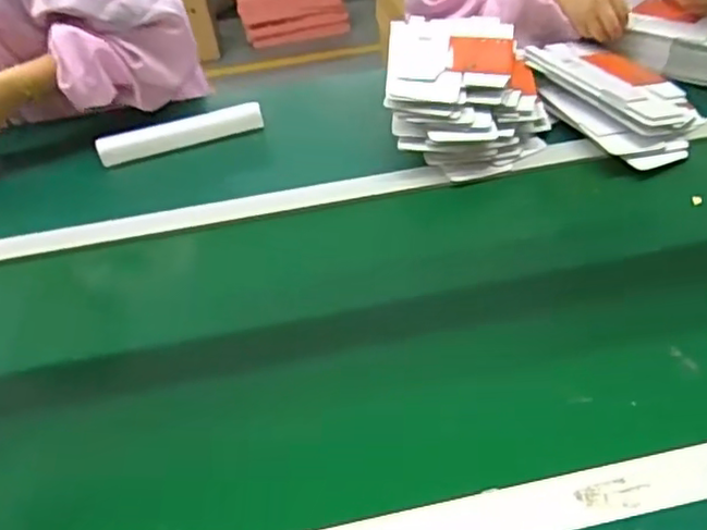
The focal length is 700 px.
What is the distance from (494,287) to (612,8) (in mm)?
481

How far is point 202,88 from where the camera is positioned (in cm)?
110.6

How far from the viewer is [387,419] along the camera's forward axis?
0.674 m

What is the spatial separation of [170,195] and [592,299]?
566 mm

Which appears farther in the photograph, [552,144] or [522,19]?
[522,19]

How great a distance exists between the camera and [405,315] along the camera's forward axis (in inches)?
26.94

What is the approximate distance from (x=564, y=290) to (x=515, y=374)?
9.5 cm

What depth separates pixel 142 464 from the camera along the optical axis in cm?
63.8

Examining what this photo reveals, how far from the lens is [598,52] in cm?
96.6

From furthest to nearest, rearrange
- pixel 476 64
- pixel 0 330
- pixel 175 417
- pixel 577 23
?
1. pixel 0 330
2. pixel 577 23
3. pixel 476 64
4. pixel 175 417

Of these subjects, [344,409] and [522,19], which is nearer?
[344,409]

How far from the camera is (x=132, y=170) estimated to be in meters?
0.941

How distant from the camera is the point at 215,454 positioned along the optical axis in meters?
0.652

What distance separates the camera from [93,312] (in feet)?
3.740

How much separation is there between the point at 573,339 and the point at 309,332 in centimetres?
25.1

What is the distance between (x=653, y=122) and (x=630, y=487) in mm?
462

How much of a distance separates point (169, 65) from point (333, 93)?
1.751ft

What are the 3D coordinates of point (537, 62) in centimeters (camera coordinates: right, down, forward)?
(24.6, -27.1, 91.2)

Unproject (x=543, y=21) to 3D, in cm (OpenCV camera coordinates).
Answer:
(26.4, -34.0, 95.2)

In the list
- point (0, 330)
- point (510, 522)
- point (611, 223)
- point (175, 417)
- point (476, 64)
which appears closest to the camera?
point (510, 522)

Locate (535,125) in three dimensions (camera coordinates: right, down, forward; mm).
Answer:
(230, -176, 865)

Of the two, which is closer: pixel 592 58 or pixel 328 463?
pixel 328 463

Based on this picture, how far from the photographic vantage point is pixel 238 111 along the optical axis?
0.953m
